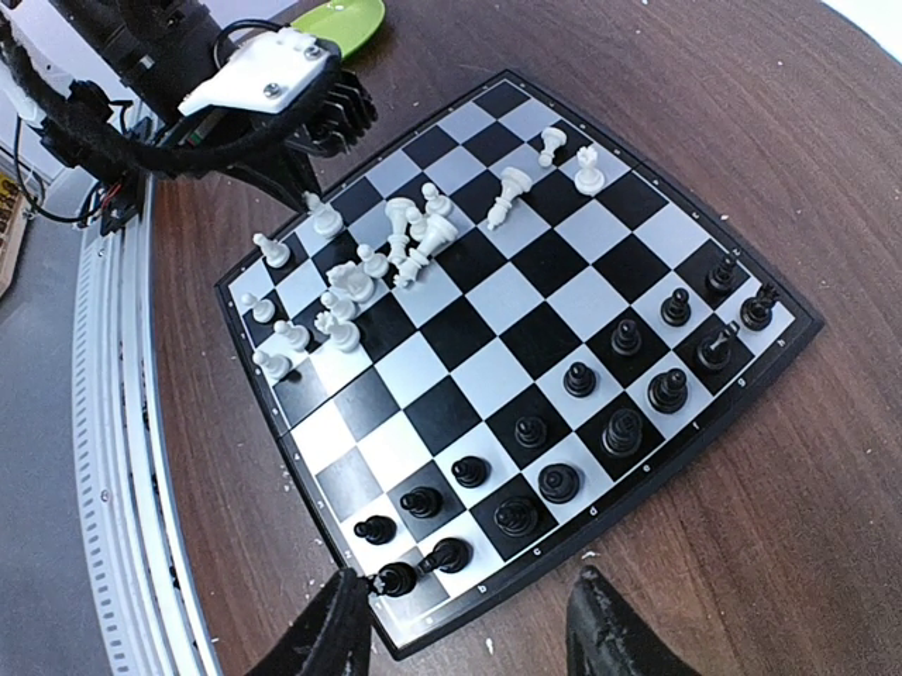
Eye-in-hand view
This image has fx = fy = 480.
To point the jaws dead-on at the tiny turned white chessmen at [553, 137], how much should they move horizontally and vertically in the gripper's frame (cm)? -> 5.6 right, then 8.8 up
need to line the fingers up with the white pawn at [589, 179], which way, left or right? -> right
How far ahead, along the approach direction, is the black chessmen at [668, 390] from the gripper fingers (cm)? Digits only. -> 10.6
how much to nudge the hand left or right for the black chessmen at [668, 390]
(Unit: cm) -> 9.0 right
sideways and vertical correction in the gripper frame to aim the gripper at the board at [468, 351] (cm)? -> 0.3 right, then 2.1 down
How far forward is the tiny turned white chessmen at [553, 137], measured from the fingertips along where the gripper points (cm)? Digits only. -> 23.6
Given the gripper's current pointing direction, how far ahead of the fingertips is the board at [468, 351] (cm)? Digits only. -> 16.2
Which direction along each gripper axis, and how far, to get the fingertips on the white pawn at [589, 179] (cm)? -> 7.3 right, then 6.5 up, then 21.1 forward
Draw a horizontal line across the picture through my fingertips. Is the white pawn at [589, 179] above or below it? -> above
